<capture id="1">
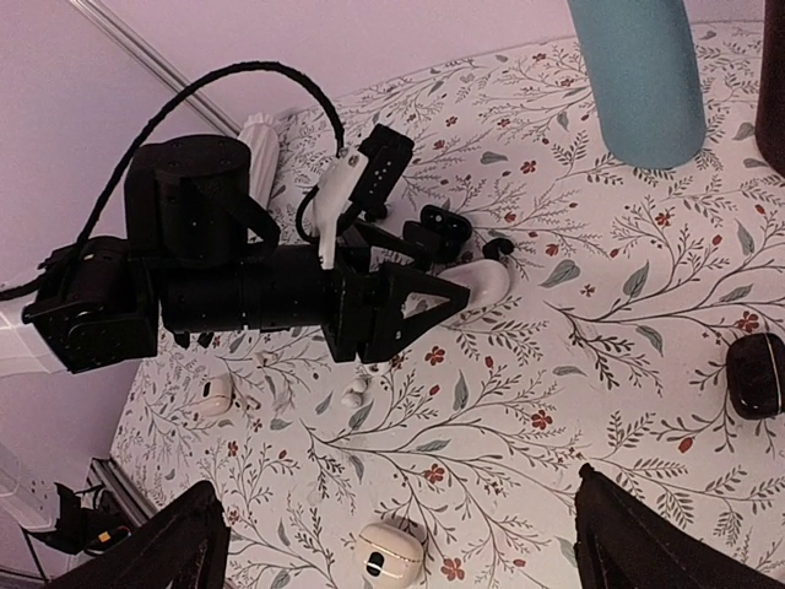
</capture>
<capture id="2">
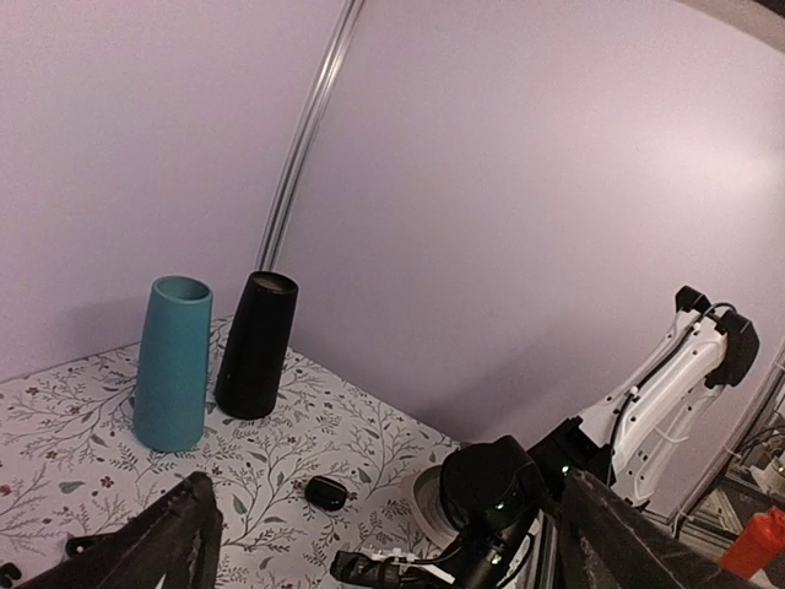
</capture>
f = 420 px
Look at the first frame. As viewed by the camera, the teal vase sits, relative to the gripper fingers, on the right.
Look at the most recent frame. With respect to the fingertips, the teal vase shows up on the left side of the frame.
